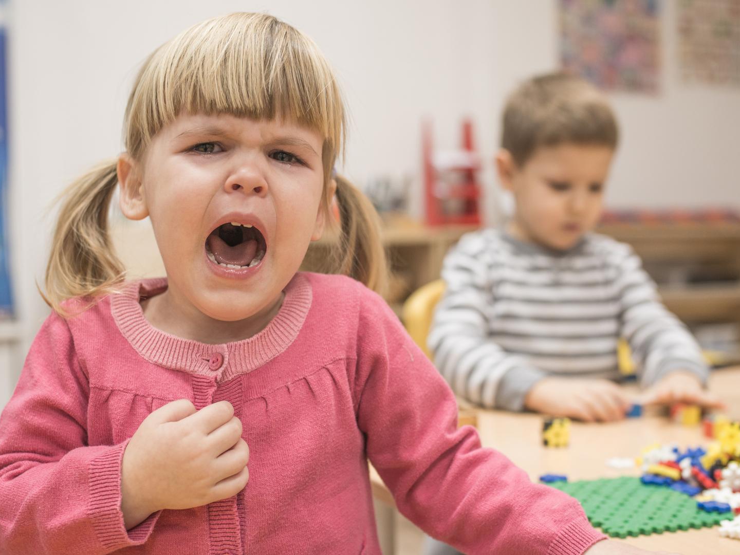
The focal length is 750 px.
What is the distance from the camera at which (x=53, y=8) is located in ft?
8.52

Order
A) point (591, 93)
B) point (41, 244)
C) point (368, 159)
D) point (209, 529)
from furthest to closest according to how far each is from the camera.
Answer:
1. point (368, 159)
2. point (41, 244)
3. point (591, 93)
4. point (209, 529)

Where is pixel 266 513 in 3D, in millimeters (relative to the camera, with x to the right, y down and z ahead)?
(-89, 203, 643)

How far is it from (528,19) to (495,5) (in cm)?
18

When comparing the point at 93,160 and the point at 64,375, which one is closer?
the point at 64,375

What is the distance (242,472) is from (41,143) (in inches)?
92.0

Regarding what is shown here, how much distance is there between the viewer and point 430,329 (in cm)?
128

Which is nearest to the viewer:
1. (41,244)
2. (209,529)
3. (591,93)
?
(209,529)

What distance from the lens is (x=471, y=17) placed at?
10.9 ft

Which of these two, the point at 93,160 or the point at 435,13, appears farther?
the point at 435,13

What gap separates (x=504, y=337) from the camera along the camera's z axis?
1379 millimetres

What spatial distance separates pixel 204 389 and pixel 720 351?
3298 millimetres

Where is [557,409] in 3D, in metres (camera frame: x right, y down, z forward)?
(0.26, 0.18, 1.05)

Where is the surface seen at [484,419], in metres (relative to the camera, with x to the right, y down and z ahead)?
(0.16, 0.20, 1.06)

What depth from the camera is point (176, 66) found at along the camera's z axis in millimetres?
649

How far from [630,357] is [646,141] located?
2310 mm

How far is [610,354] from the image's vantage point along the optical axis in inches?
55.2

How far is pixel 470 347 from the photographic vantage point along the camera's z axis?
1162 millimetres

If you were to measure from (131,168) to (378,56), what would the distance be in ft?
8.43

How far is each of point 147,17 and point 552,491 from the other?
2.59 meters

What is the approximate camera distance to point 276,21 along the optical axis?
27.3 inches

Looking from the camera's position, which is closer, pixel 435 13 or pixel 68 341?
pixel 68 341

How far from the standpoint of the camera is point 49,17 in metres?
2.59
